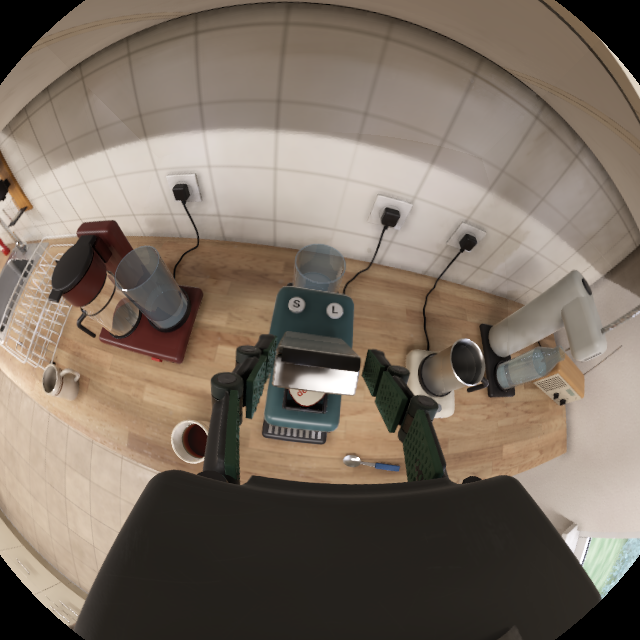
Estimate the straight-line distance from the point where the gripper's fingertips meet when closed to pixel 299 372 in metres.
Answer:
0.03

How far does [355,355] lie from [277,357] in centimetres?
6.5

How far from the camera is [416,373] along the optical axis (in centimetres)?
48.9

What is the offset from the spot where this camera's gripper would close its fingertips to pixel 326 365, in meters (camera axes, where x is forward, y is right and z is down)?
(0.010, 0.003, 0.000)

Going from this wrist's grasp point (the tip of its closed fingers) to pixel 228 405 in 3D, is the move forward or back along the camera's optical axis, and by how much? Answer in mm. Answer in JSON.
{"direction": "back", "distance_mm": 80}

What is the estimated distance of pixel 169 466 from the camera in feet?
1.21

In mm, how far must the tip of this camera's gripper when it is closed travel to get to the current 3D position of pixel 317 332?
166

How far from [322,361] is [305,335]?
3.87 inches

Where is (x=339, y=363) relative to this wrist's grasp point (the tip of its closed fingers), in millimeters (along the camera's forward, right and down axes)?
(10, 13, -1)

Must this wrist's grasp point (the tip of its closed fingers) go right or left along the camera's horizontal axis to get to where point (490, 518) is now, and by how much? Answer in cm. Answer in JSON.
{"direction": "right", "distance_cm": 3.5}

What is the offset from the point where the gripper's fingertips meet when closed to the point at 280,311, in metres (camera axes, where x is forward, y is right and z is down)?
(0.172, -0.058, -0.046)

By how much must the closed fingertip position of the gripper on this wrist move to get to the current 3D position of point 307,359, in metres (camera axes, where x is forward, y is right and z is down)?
(0.008, -0.011, -0.004)

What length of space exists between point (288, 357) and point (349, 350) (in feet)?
0.22

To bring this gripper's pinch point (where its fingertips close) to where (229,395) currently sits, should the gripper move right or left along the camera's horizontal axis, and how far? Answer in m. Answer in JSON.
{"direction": "left", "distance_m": 0.042}

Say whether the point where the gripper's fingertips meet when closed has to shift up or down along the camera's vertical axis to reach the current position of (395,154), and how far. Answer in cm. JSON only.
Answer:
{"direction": "up", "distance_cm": 34.6}

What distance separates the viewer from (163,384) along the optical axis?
1.450ft

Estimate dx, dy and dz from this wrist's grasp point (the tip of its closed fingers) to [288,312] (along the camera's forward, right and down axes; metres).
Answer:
(0.172, -0.046, -0.044)

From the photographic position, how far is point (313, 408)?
0.29 metres

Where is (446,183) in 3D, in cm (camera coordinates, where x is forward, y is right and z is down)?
(39.3, 26.3, -28.4)

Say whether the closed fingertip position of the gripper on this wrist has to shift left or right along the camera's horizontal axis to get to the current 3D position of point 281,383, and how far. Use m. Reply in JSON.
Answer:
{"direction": "left", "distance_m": 0.034}
